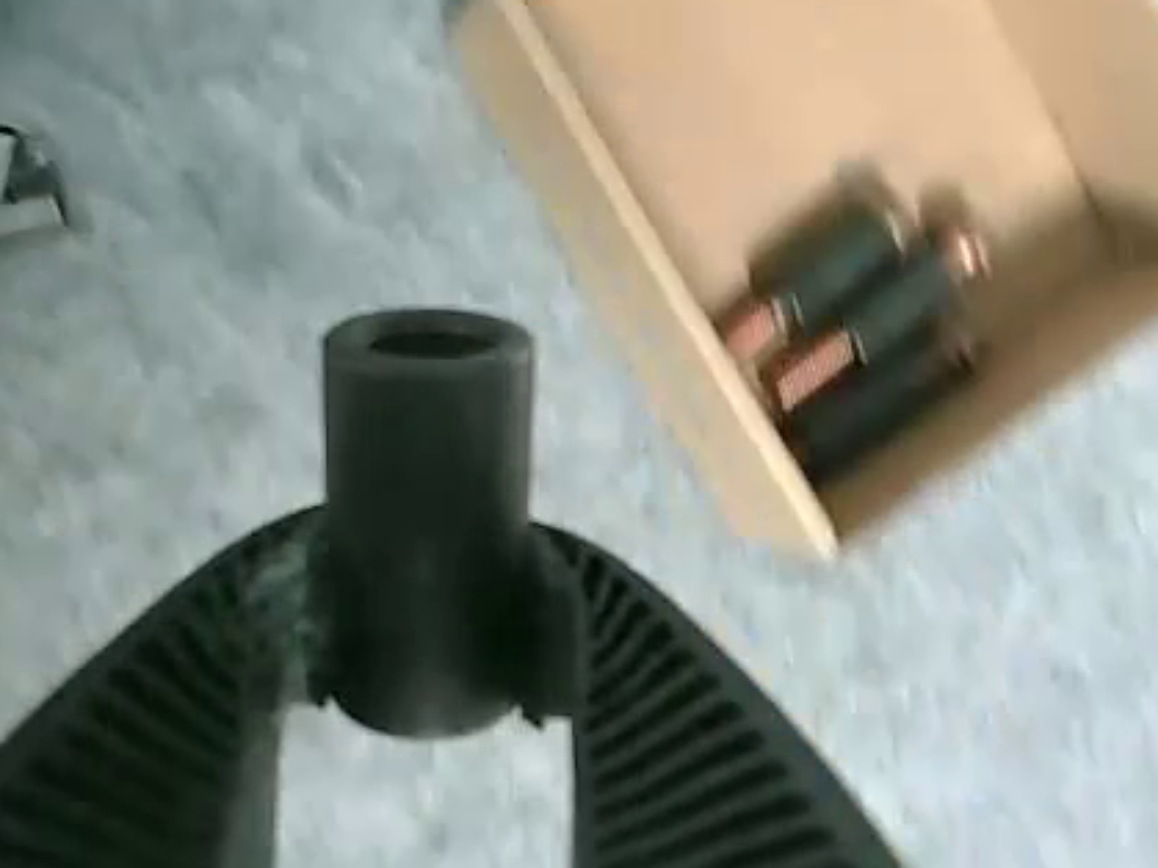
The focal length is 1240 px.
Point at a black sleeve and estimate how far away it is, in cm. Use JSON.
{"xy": [426, 512], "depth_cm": 10.8}
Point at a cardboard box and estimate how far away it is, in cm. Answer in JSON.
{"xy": [766, 40], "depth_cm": 33.4}
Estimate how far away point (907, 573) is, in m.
0.339
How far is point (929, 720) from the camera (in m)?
0.339
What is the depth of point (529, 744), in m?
0.311
